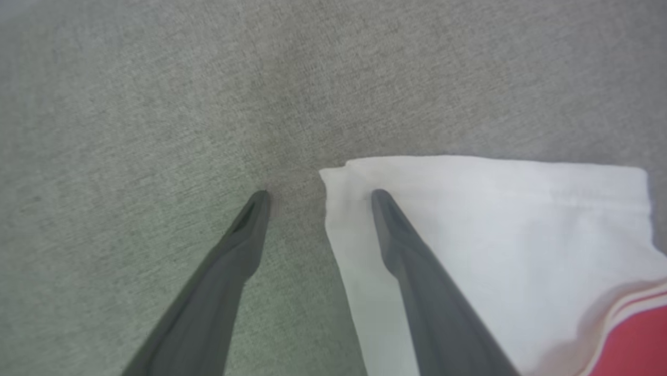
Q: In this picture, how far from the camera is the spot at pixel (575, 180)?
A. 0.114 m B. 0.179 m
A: A.
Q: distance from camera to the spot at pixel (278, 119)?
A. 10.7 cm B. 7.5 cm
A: A.
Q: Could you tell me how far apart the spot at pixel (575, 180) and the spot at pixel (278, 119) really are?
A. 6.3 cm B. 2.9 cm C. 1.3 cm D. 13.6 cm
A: D.
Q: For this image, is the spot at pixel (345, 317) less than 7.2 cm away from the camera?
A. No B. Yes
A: A.
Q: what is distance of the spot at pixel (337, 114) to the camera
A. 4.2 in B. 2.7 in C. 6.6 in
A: A.
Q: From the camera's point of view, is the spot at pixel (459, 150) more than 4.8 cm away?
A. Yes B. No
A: A.
